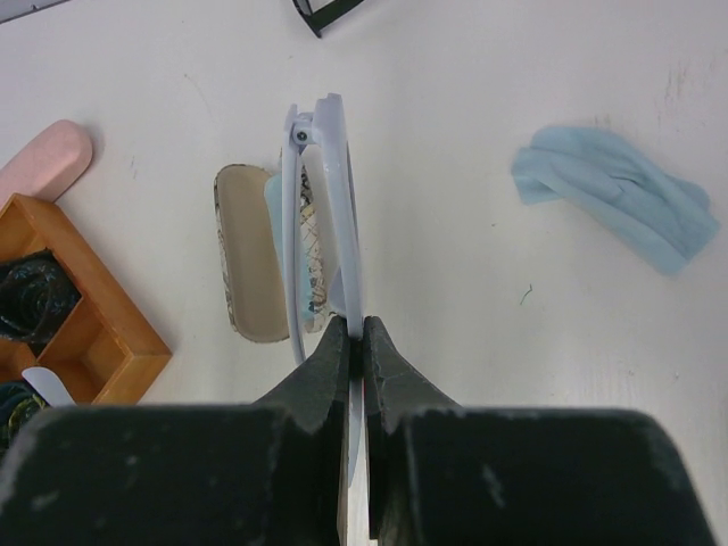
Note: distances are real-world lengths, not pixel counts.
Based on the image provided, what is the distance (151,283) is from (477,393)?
335 mm

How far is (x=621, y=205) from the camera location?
0.992 feet

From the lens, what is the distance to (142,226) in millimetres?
469

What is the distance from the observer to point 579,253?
316 millimetres

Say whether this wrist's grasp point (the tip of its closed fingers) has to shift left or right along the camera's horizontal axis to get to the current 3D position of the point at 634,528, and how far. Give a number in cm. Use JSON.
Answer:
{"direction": "right", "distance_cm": 2.0}

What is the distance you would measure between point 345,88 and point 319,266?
0.596 ft

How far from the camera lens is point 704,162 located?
11.69 inches

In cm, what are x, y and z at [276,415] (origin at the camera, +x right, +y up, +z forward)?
(-0.7, -1.1, 3.4)

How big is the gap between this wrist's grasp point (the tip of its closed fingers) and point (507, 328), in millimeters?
207

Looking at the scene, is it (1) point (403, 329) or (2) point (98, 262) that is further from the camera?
(2) point (98, 262)

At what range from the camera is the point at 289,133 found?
0.326ft

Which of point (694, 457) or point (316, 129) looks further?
point (694, 457)

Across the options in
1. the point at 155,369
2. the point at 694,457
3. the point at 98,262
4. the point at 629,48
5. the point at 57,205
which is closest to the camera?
the point at 694,457

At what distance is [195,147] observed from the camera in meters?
0.461

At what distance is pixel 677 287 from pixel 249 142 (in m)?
0.378

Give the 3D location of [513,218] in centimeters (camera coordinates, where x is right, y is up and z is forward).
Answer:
(11.3, 4.2, 33.6)

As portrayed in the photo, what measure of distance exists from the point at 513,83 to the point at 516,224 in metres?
0.116

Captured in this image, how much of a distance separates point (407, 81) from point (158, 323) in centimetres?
33.1

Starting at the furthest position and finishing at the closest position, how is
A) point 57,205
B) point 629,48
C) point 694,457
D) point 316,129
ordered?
point 57,205 → point 629,48 → point 694,457 → point 316,129

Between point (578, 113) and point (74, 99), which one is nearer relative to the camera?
point (578, 113)

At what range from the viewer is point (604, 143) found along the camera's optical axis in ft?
1.025

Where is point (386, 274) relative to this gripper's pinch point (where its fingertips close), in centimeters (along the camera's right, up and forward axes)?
(2.0, 1.7, 21.6)

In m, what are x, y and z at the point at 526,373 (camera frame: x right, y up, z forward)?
(0.116, -0.071, 0.317)

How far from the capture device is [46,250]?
1.436 feet

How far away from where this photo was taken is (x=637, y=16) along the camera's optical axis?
326 mm

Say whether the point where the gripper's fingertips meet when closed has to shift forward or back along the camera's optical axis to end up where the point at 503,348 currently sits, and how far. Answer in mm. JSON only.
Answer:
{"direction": "forward", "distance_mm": 175}

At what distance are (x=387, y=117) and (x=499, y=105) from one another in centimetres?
9.5
